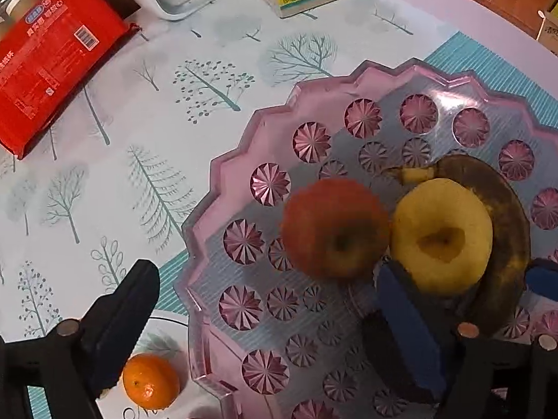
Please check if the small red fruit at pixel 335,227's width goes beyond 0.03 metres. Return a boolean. true
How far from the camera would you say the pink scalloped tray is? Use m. 0.17 metres
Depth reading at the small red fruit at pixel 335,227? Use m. 0.16 metres
